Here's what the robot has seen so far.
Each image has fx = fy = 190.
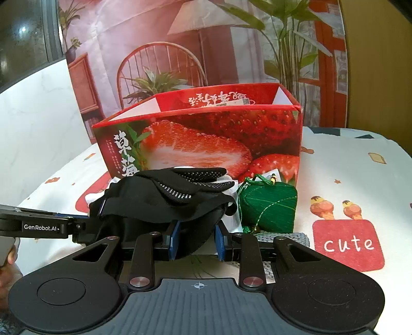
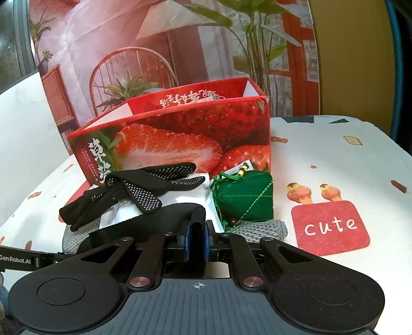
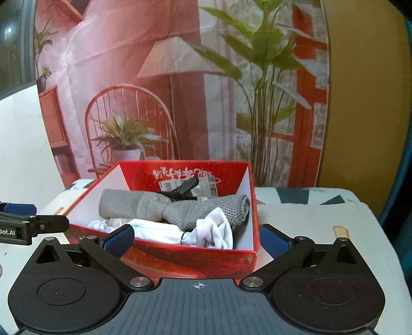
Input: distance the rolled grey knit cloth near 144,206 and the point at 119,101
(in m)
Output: Roughly 0.498 metres in a straight line.
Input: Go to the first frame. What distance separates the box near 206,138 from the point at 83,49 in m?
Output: I'd say 0.979 metres.
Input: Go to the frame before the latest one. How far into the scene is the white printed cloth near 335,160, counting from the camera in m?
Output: Somewhere near 0.298 metres.
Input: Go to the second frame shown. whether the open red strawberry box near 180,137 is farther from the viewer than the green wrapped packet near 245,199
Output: Yes.
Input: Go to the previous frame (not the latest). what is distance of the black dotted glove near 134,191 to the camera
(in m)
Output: 0.222 metres, roughly.
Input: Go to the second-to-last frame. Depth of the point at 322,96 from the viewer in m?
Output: That's 0.564 metres.
